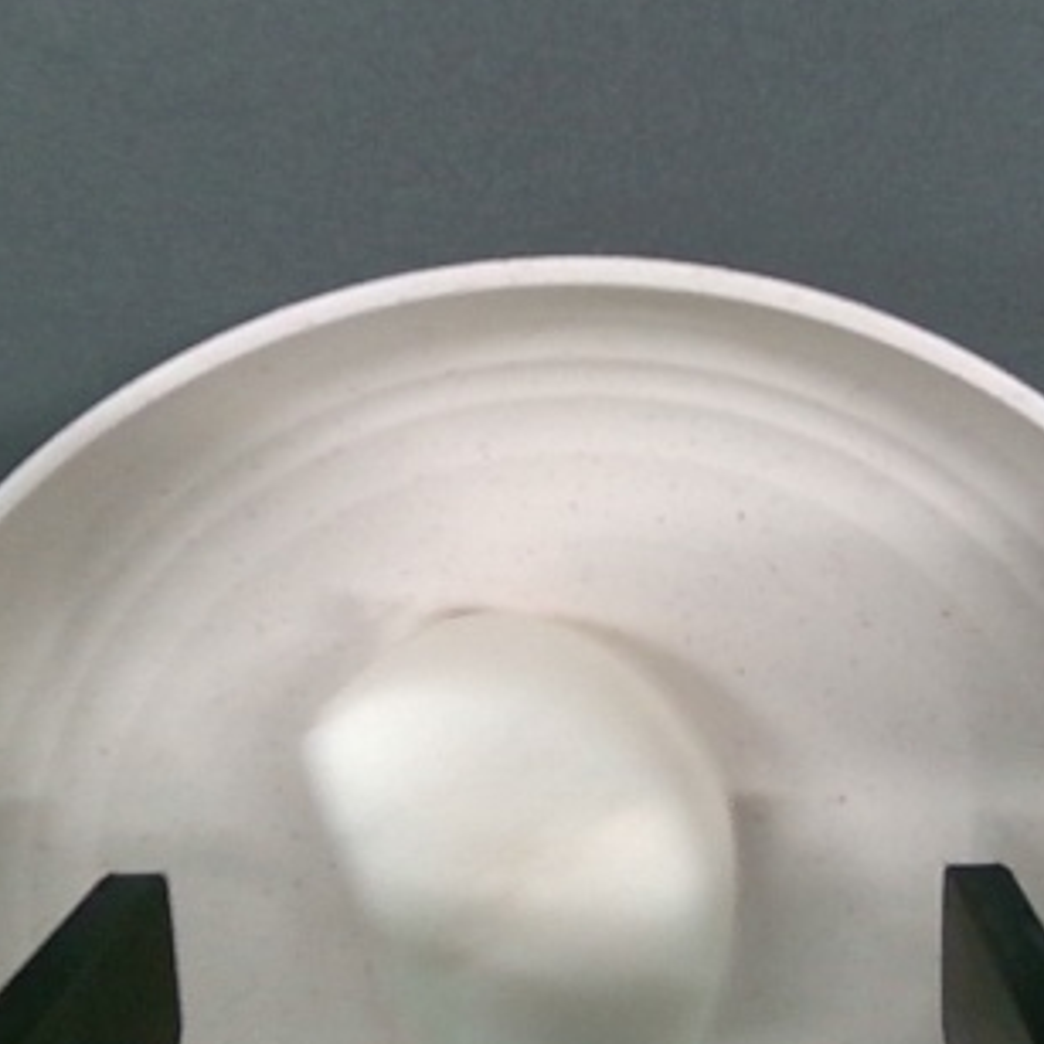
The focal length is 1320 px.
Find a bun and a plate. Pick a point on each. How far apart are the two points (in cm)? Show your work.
Bun: pixel (535, 865), depth ≈ 18.3 cm
Plate: pixel (573, 307), depth ≈ 16.3 cm
Offset in the image plane ≈ 7.6 cm
Depth offset = 18.3 − 16.3 = 2.0 cm
Distance = √(offset in the image plane² + depth offset²) = √(7.6² + 2.0²) = 7.9 cm
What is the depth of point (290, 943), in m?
0.19
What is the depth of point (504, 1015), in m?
0.19
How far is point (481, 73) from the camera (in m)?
0.17
